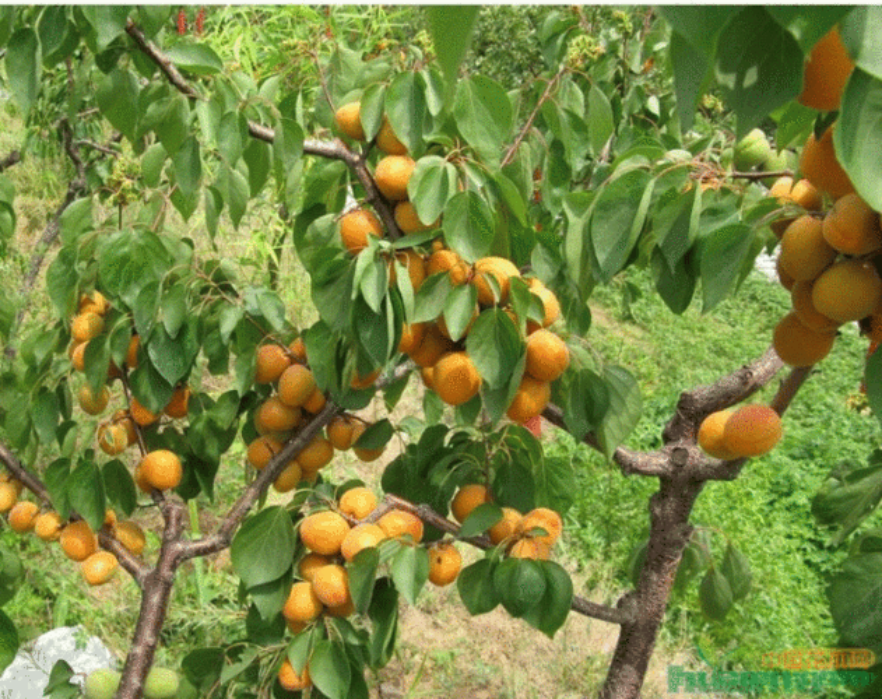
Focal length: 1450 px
<question>Are the camera and the thin twig at pixel (531, 118) separated by more than 3.7ft? Yes or no?</question>
<answer>Yes.</answer>
<question>Please tell me the depth of the apricot fruit at pixel (826, 73) as seen from the camera. Report lengths in feet.</question>
<answer>Roughly 2.9ft.</answer>
<question>Which is closer to the camera if you compare the green leaf at pixel (756, 66) and the fruit cluster at pixel (481, 276)?</question>
<answer>The green leaf.</answer>
<question>What's the depth to the spot at pixel (333, 84) in feet?</question>
<answer>Roughly 5.1ft.</answer>
